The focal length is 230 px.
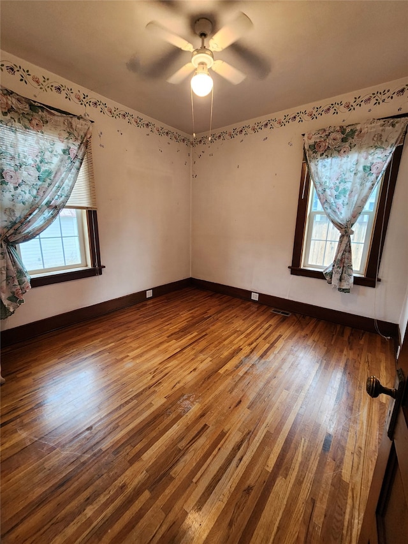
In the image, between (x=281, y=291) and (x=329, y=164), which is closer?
(x=329, y=164)

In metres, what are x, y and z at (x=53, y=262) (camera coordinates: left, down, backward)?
(1.71, -0.11, -2.61)

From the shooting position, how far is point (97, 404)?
1.66 metres

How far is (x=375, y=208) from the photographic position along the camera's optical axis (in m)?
2.55

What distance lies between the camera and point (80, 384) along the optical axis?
6.04ft

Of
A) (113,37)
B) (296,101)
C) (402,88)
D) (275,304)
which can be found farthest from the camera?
(275,304)

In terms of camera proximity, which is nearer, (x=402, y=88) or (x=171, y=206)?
(x=402, y=88)

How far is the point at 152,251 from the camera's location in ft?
11.9

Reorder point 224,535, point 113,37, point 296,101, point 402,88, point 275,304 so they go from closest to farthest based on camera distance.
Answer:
point 224,535
point 113,37
point 402,88
point 296,101
point 275,304

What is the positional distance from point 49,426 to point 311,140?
3.66 m

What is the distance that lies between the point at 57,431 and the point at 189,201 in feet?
11.7

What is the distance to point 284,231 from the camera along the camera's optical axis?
3.20 m

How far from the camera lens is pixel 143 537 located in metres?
0.97

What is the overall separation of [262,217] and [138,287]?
7.08 ft

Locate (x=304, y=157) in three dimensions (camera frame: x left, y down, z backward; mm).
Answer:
(-1256, -1436, -2867)

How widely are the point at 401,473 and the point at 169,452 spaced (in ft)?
3.88

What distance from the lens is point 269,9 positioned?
1539 mm

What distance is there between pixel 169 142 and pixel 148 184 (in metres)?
0.80

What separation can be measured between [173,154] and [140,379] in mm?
3273

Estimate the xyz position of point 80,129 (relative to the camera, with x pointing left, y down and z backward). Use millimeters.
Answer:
(1325, -1527, -2461)

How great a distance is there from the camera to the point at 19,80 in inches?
82.5

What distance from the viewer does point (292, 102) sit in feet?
9.04

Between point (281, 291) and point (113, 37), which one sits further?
point (281, 291)
